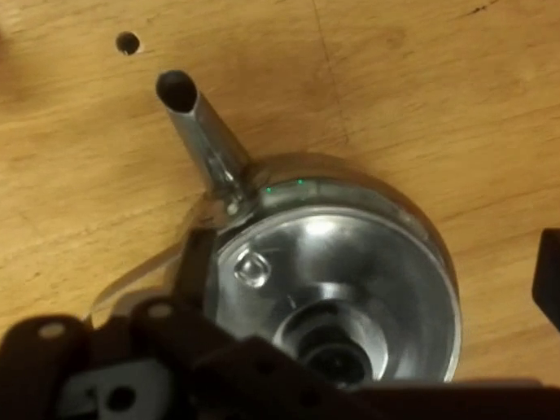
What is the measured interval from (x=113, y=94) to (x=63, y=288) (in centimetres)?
9.0

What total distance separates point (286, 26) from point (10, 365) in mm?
192

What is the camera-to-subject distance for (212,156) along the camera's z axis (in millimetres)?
205

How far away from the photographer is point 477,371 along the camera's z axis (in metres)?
0.302

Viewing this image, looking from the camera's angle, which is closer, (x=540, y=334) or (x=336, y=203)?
(x=336, y=203)

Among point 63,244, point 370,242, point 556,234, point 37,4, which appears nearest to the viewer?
point 556,234

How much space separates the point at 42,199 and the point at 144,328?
17.1 cm

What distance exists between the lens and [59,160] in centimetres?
25.5

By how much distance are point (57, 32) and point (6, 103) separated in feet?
0.122

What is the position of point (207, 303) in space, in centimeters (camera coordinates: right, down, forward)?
(-1.6, 2.0, 12.9)

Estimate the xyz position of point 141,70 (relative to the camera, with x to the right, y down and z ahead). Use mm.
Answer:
(-59, -59, 250)

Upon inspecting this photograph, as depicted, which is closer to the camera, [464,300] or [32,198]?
[32,198]

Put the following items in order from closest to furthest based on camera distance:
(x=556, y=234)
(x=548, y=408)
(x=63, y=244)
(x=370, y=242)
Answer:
(x=548, y=408)
(x=556, y=234)
(x=370, y=242)
(x=63, y=244)

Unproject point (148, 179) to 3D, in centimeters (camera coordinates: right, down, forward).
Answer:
(-5.8, -1.4, 26.1)

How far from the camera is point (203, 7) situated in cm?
24.6

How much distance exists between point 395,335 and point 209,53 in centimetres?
13.9

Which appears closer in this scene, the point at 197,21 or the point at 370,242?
the point at 370,242

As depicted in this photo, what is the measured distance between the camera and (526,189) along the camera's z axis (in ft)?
0.921

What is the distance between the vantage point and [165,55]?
24.9cm

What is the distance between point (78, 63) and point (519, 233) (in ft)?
0.704

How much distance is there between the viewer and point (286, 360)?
3.66 inches

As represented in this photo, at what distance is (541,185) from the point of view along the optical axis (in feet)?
0.922

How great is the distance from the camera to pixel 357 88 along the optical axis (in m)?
0.261
